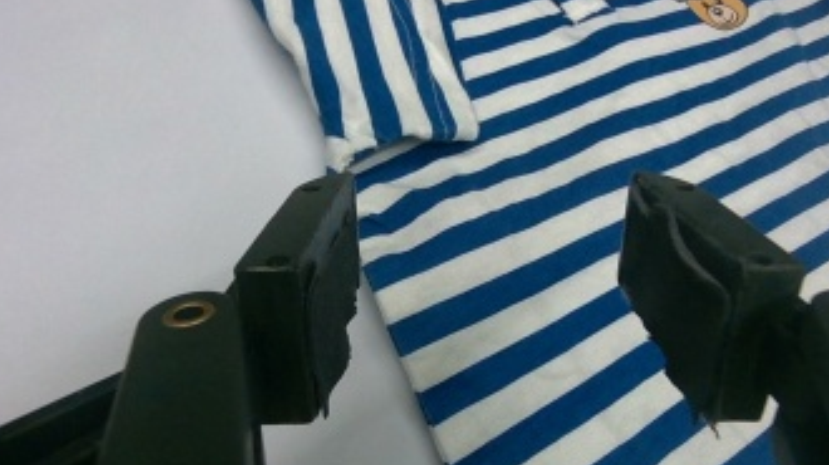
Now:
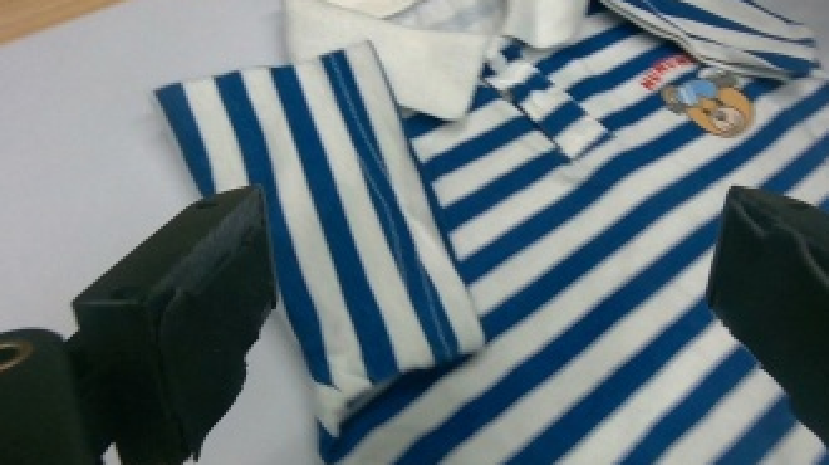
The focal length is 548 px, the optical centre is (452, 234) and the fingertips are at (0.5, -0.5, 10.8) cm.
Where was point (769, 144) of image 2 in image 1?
[757, 40]
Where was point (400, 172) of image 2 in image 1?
[422, 4]
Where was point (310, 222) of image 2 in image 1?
[339, 26]
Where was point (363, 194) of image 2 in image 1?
[386, 15]
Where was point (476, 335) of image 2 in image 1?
[472, 129]
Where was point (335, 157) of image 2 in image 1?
out of view
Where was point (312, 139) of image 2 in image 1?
out of view
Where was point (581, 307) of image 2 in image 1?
[568, 128]
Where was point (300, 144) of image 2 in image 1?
out of view
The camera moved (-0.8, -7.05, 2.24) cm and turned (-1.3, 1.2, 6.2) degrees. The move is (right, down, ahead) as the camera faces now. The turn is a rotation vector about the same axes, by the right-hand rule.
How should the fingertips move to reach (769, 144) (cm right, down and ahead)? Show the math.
In image 1: (757, 40)
Lens distortion: small
With the camera's turn undone = (757, 40) rotated by (1.3, -1.2, -6.2) degrees = (722, -3)
Disparity in y = -3 − 144 = -147 px
Pixels from centre = -3 − 234 = -237 px
Depth = (focal length × move down − pixels from centre × move ahead) / disparity = (548 × (-7.05) − (-237) × 2.24) / (-147) = (-3863.4 − (-530.88)) / (-147) = -3332.52 / (-147) = 22.7 cm
Right of the camera ≈ 13.3 cm
Down from the camera ≈ -3.8 cm
From the fingertips = (right, down, depth) − fingertips = (13.3, -3.8, 22.7) − (0.5, -0.5, 10.8) = (12.8, -3.3, 11.9) cm
Is that point where the fingertips would close? no
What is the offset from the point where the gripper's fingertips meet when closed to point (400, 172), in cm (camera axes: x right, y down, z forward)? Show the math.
In image 1: (422, 4)
Lens distortion: small
With the camera's turn undone = (422, 4) rotated by (1.3, -1.2, -6.2) degrees = (384, -6)
Disparity in y = -6 − 172 = -178 px
Pixels from centre = -6 − 234 = -240 px
Depth = (focal length × move down − pixels from centre × move ahead) / disparity = (548 × (-7.05) − (-240) × 2.24) / (-178) = (-3863.4 − (-537.6)) / (-178) = -3325.8 / (-178) = 18.7 cm
Right of the camera = (x − centre x) × depth / focal length = (400 − 452) × 18.7 / 548 = -1.8 cm
Down from the camera = (y − centre y) × depth / focal length = (172 − 234) × 18.7 / 548 = -2.1 cm
From the fingertips = (right, down, depth) − fingertips = (-1.8, -2.1, 18.7) − (0.5, -0.5, 10.8) = (-2.3, -1.6, 7.9) cm
Is that point where the fingertips would close? no
